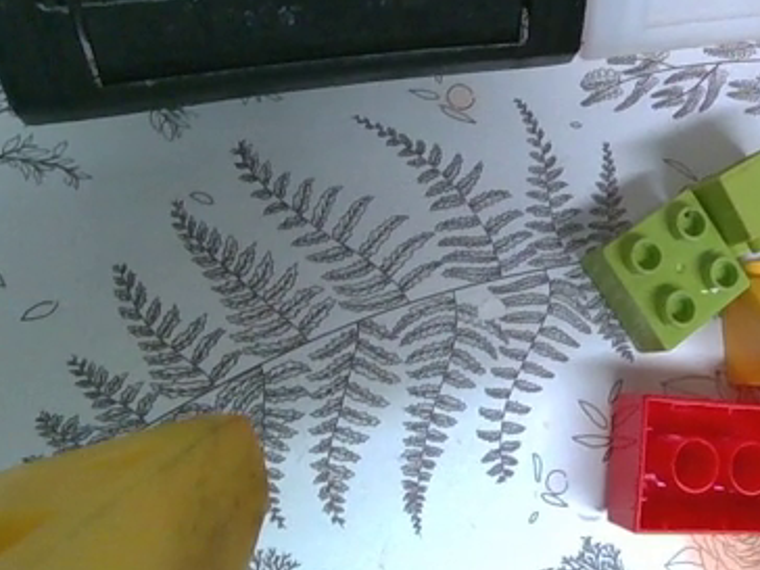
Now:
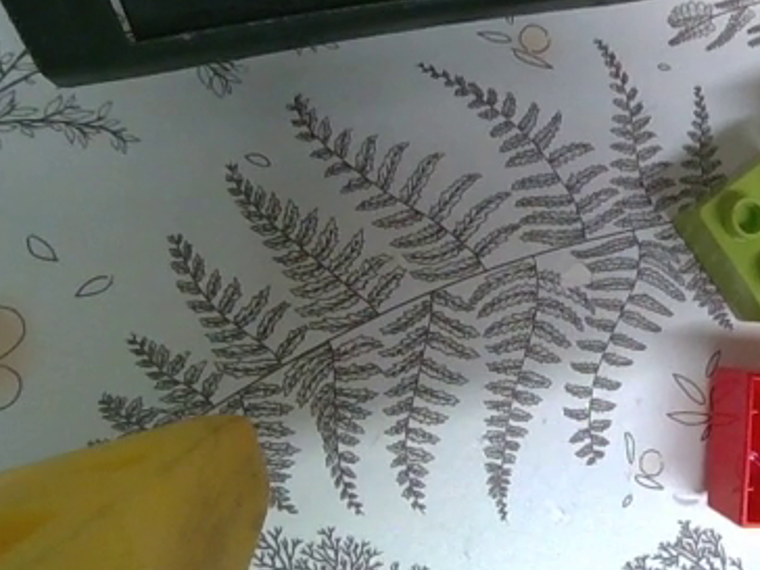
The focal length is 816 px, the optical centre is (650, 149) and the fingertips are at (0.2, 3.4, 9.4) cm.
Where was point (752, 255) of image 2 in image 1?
[649, 290]
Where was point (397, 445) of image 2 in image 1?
[320, 463]
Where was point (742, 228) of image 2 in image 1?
[640, 265]
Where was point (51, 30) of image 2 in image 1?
[28, 73]
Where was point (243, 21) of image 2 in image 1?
[200, 72]
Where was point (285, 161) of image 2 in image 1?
[227, 199]
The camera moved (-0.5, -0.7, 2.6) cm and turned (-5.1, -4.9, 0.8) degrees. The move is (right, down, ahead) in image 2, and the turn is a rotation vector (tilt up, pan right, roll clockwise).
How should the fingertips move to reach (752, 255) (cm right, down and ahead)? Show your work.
Same point in image 1: (649, 290)
Lens distortion: small
Corrected for the turn = (649, 290) rotated by (5.1, 4.9, -0.8) degrees = (720, 216)
Shift in y = 216 - 255 = -39 px
Pixels from centre = 216 - 149 = 67 px
Depth = (focal length × move down - pixels from centre × move ahead) / shift = (816 × (-0.7) - 67 × 2.6) / (-39) = (-571.2 - 174.2) / (-39) = -745.4 / (-39) = 19.1 cm
Right of the camera = (x - centre x) × depth / focal length = (752 - 650) × 19.1 / 816 = 2.4 cm
Down from the camera = (y - centre y) × depth / focal length = (255 - 149) × 19.1 / 816 = 2.5 cm
Offset = (right, down, depth) - fingertips = (2.4, 2.5, 19.1) - (0.2, 3.4, 9.4) = (2.2, -0.9, 9.7) cm
If I closed now, would that point be between the fingertips? no
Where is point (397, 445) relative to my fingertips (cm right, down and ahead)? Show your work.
Same point in image 1: (320, 463)
Lens distortion: small
Corrected for the turn = (320, 463) rotated by (5.1, 4.9, -0.8) degrees = (411, 378)
Shift in y = 378 - 445 = -67 px
Pixels from centre = 378 - 149 = 229 px
Depth = (focal length × move down - pixels from centre × move ahead) / shift = (816 × (-0.7) - 229 × 2.6) / (-67) = (-571.2 - 595.4) / (-67) = -1166.6 / (-67) = 17.4 cm
Right of the camera = (x - centre x) × depth / focal length = (397 - 650) × 17.4 / 816 = -5.4 cm
Down from the camera = (y - centre y) × depth / focal length = (445 - 149) × 17.4 / 816 = 6.3 cm
Offset = (right, down, depth) - fingertips = (-5.4, 6.3, 17.4) - (0.2, 3.4, 9.4) = (-5.6, 2.9, 8.0) cm
If I closed now, would that point be between the fingertips? no
